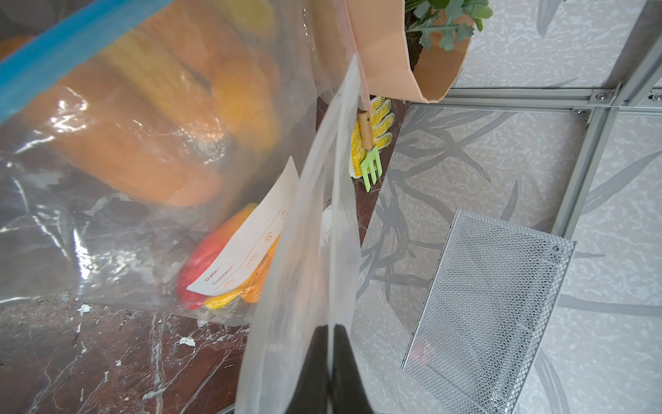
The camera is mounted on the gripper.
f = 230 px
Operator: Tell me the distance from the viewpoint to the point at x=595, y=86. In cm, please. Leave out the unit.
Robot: 44
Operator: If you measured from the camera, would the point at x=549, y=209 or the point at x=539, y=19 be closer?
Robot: point at x=539, y=19
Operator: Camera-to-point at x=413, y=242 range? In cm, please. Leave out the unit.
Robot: 63
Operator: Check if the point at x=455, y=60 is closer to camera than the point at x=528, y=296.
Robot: yes
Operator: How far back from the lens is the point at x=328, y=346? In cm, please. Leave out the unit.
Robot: 8
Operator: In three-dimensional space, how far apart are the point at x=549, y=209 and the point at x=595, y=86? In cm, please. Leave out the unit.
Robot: 23
